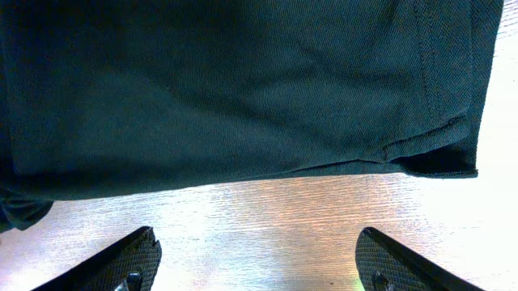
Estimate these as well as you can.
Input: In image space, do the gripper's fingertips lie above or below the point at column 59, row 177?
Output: below
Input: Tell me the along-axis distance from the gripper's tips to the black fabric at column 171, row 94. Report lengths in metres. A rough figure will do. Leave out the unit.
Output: 0.10
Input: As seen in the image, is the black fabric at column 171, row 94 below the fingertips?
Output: no
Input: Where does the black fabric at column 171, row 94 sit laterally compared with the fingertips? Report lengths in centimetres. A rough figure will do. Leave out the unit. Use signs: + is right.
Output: -6
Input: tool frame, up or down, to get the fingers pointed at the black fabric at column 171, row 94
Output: up
